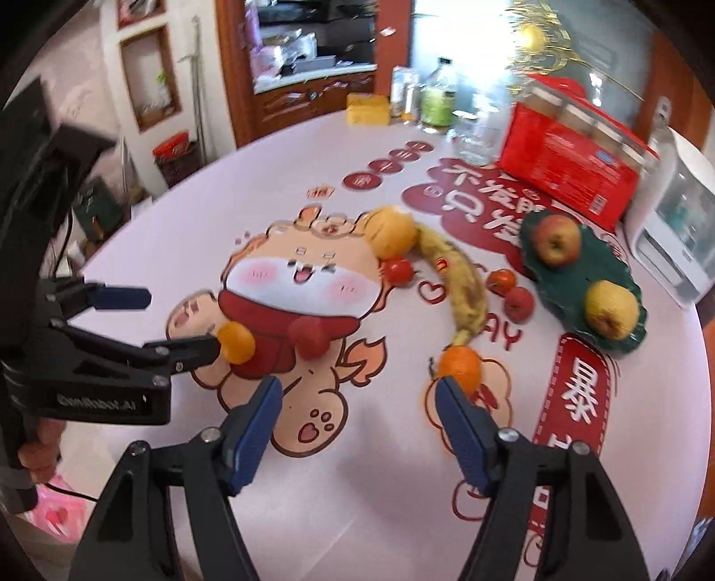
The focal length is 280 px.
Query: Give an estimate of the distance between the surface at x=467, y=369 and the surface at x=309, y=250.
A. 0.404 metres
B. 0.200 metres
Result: B
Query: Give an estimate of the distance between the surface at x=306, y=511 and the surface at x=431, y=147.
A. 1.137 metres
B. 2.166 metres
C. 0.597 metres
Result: C
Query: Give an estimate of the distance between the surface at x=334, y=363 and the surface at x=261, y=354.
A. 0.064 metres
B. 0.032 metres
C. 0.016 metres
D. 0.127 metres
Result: A
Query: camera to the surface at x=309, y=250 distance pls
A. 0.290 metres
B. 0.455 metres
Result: A
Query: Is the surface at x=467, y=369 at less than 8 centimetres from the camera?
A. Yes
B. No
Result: B
